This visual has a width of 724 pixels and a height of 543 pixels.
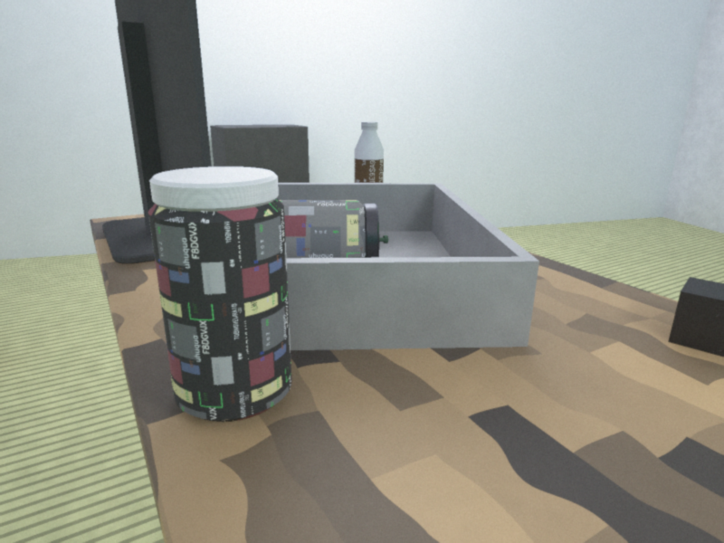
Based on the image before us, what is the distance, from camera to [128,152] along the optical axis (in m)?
2.531

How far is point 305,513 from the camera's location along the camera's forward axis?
0.239 meters

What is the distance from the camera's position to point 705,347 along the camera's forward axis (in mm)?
397

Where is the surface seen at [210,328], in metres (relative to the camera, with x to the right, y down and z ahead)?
(-0.087, 0.032, 0.277)

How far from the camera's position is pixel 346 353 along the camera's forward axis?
15.37 inches

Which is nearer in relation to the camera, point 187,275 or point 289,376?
point 187,275

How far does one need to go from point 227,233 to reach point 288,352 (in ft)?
0.324

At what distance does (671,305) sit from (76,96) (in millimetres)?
2716

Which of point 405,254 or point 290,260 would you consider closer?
point 290,260

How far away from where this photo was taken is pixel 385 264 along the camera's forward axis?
374 mm

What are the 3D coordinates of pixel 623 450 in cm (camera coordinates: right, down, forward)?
(15.3, 10.5, 28.5)

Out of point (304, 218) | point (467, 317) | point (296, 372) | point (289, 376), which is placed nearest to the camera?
point (289, 376)

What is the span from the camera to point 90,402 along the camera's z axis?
135.3cm

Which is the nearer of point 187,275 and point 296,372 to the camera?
point 187,275

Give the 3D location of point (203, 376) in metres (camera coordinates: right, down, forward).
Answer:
(-0.095, 0.062, 0.289)

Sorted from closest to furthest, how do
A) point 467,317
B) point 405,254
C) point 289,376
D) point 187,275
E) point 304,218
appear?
point 187,275 < point 289,376 < point 467,317 < point 304,218 < point 405,254

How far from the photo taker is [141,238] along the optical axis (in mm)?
668

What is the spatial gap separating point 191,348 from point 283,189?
18.26 inches

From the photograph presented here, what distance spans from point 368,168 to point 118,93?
2.119 metres

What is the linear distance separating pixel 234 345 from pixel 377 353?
14.0cm

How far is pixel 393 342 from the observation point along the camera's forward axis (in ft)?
1.301

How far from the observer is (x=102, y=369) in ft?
4.973

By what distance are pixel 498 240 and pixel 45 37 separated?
2.672m
